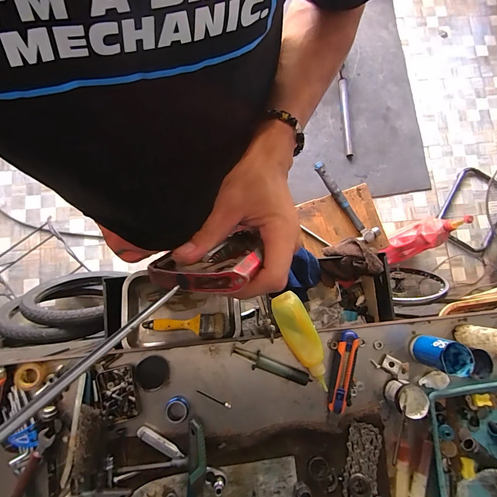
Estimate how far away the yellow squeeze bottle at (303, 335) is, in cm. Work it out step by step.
Endpoints: (278, 294), (327, 391)
True size ≈ 19.5 cm
Size in pixels = √((327 − 278)² + (391 − 294)²) = 109 px
Focal length ≈ 290 px
Depth = focal length × true size / size in pixels = 290 × 19.5 / 109 = 51.9 cm
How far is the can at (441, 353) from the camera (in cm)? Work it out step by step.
Endpoints: (410, 342), (474, 367)
True size ≈ 12.0 cm
Size in pixels = √((474 − 410)² + (367 − 342)²) = 69 px
Depth = focal length × true size / size in pixels = 290 × 12.0 / 69 = 50.4 cm
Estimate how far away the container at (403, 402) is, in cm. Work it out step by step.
Endpoints: (386, 382), (427, 414)
True size ≈ 9.1 cm
Size in pixels = √((427 − 386)² + (414 − 382)²) = 52 px
Depth = focal length × true size / size in pixels = 290 × 9.1 / 52 = 50.8 cm
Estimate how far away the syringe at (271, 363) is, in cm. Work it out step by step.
Endpoints: (232, 349), (308, 383)
True size ≈ 14.7 cm
Size in pixels = √((308 − 232)² + (383 − 349)²) = 83 px
Depth = focal length × true size / size in pixels = 290 × 14.7 / 83 = 51.4 cm
